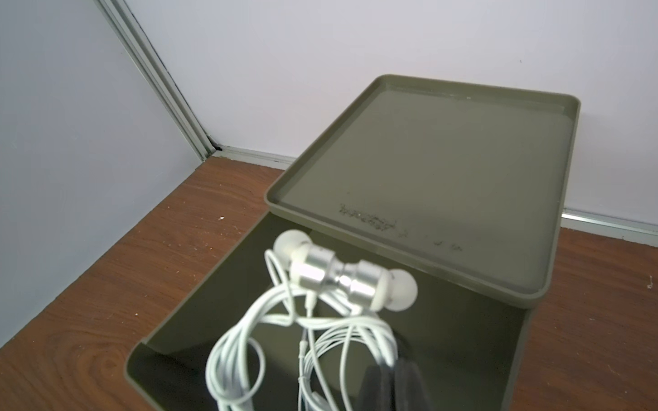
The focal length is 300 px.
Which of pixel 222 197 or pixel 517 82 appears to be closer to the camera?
pixel 517 82

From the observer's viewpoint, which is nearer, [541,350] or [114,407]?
[541,350]

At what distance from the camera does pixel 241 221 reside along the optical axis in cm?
59.3

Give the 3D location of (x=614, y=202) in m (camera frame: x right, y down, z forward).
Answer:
(0.377, -0.004, 0.346)

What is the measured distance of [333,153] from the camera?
25.5 centimetres

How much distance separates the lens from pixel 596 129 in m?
0.30

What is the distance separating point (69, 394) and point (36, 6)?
50.3 centimetres

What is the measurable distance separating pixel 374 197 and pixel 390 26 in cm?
25.0

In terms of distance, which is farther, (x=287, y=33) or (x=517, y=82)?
(x=287, y=33)

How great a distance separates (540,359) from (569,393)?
0.04 metres

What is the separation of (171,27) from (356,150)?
47.1 centimetres

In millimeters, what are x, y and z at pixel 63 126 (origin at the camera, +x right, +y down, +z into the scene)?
(-418, -117, 571)

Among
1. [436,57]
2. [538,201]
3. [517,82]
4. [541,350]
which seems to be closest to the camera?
[538,201]

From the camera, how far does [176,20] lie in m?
0.54

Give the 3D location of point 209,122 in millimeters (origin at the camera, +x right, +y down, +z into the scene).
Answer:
(-242, -162, 691)

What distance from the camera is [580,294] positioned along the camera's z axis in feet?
1.07

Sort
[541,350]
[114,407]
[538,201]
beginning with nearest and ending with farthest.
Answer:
[538,201]
[541,350]
[114,407]

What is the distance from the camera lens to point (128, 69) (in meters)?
0.62

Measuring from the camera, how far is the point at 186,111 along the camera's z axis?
69.2cm

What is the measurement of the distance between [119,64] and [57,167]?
0.19 m

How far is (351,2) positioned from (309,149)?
0.22m

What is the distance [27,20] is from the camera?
0.52 meters

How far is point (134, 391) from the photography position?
419mm
